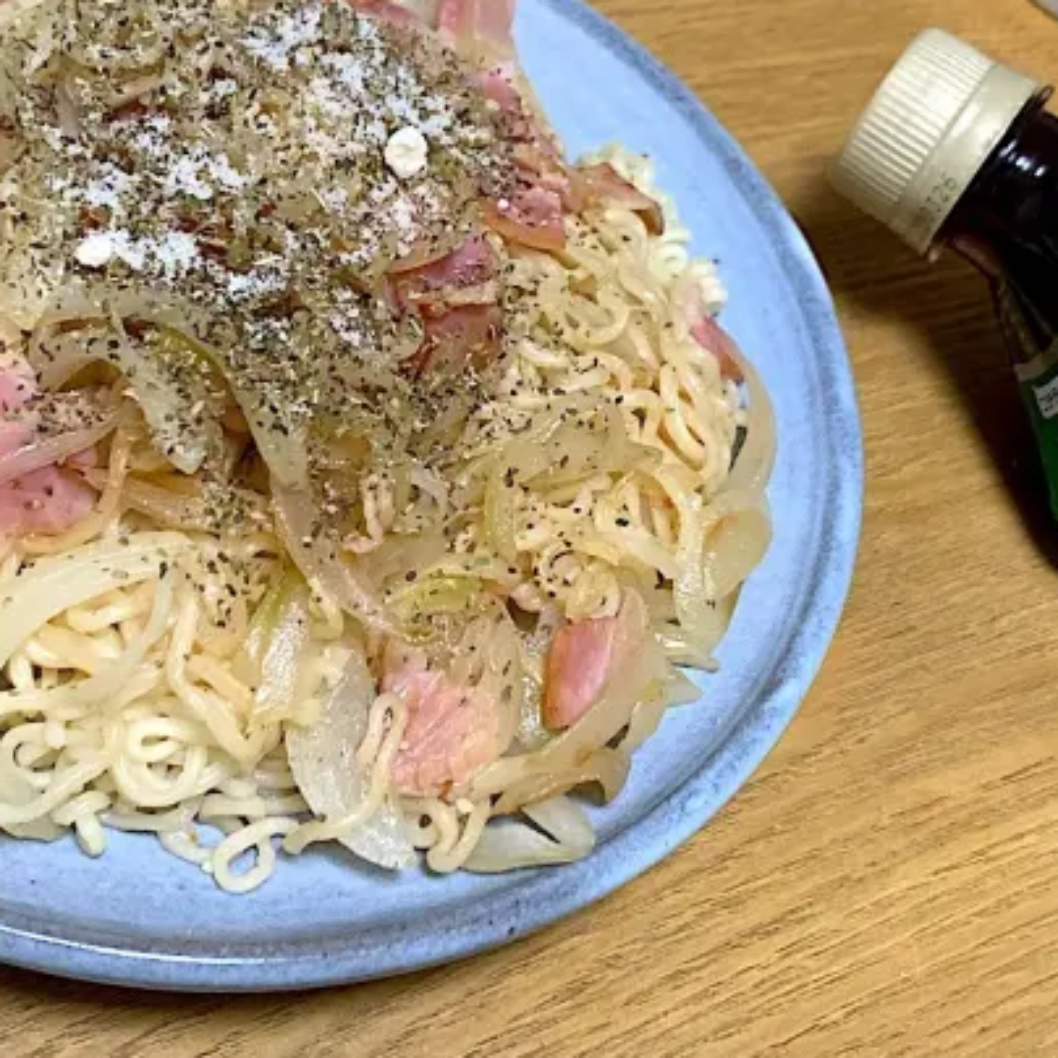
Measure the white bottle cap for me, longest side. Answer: 3.0 centimetres
